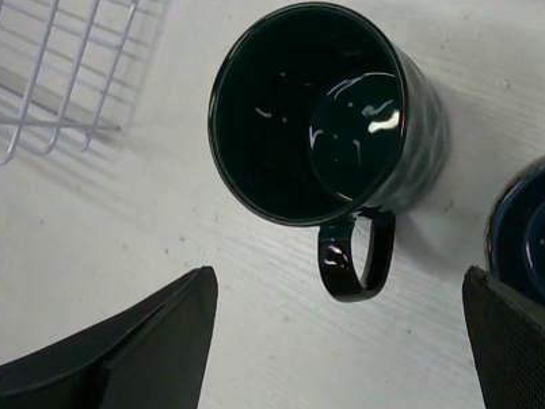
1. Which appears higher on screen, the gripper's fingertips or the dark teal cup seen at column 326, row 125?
In the image, the dark teal cup seen at column 326, row 125 appears higher than the gripper's fingertips.
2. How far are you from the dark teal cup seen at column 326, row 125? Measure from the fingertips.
The fingertips are 5.9in from the dark teal cup seen at column 326, row 125.
